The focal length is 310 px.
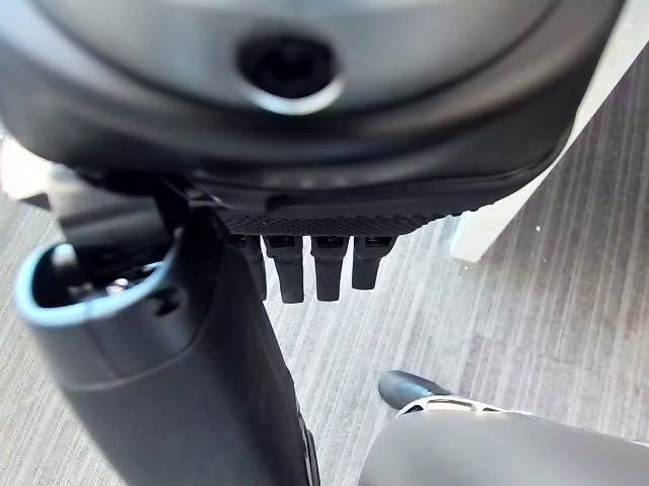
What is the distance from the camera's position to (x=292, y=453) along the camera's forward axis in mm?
85

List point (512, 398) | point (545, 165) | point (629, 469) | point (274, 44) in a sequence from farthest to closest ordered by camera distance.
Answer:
point (512, 398)
point (629, 469)
point (545, 165)
point (274, 44)

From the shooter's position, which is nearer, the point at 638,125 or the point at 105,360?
the point at 105,360

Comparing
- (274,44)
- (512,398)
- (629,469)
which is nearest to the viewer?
(274,44)

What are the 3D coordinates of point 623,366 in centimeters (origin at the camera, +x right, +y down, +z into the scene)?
(51.2, 19.2, 52.0)

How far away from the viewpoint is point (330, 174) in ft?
0.195

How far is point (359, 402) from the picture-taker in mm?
533

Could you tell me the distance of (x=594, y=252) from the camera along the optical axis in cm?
56.6

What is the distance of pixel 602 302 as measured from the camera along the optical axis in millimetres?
546

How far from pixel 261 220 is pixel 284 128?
1.12 inches

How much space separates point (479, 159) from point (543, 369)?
617 mm

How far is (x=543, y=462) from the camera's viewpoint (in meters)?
0.141

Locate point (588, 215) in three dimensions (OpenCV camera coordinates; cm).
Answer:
(50.2, -7.4, 58.1)

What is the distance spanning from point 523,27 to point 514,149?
0.022 meters

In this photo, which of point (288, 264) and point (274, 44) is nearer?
point (274, 44)

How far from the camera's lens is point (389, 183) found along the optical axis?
2.53 inches

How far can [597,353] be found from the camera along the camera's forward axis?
52.9cm

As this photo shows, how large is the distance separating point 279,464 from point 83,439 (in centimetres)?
69.0

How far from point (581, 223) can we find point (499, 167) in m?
0.688

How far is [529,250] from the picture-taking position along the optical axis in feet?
1.883

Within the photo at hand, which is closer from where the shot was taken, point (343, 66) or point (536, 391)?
point (343, 66)

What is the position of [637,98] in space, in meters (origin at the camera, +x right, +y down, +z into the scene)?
(0.636, -0.316, 0.610)
